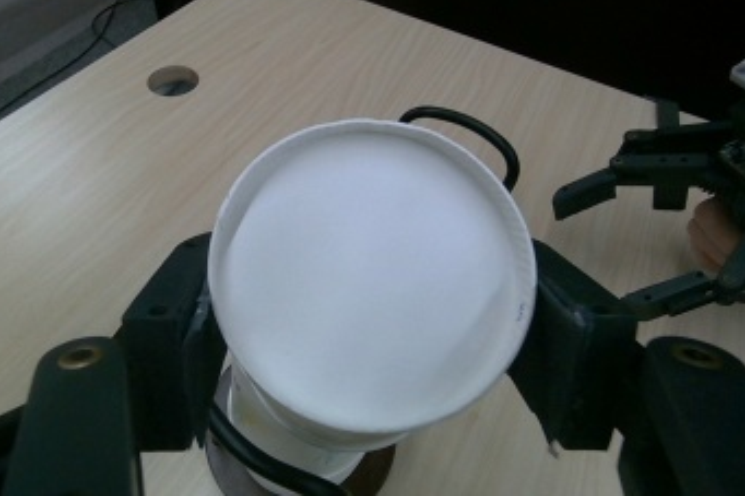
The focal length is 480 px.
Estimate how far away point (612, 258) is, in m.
0.355
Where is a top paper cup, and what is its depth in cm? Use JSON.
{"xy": [370, 269], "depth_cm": 7.9}
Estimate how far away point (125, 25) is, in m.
1.816
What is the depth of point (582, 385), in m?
0.071
